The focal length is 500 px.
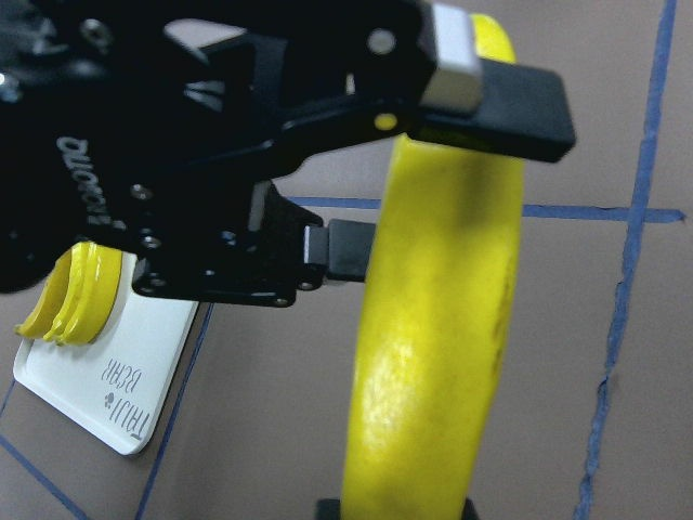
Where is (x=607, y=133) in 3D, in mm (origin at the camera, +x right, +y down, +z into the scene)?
(191, -91, 367)

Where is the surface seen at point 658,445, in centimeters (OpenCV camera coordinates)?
(18.0, 10.9, 28.9)

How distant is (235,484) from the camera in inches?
17.90

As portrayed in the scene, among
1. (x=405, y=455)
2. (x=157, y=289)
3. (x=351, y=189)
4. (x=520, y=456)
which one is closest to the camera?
(x=405, y=455)

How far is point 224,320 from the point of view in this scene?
53.7cm

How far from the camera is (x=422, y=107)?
10.2 cm

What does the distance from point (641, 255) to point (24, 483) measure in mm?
757

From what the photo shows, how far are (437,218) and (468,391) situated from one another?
0.042 metres

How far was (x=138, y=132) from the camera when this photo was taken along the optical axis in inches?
4.26

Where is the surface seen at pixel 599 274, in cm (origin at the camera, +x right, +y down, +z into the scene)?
(17.0, 1.1, 33.8)

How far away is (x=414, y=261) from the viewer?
0.404 feet

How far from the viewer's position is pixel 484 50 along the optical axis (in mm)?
137

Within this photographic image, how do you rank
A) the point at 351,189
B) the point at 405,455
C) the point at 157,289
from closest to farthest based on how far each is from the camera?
the point at 405,455, the point at 157,289, the point at 351,189

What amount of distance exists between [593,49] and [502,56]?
320mm

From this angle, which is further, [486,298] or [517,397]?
[517,397]

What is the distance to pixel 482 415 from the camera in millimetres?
117

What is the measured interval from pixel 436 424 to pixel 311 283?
0.287ft

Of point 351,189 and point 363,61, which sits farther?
point 351,189

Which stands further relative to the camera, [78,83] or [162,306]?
[162,306]

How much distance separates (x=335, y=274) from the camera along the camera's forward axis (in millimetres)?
187

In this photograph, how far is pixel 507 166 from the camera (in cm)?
12.6

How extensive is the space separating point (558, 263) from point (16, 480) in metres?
0.729

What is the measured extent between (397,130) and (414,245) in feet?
0.096
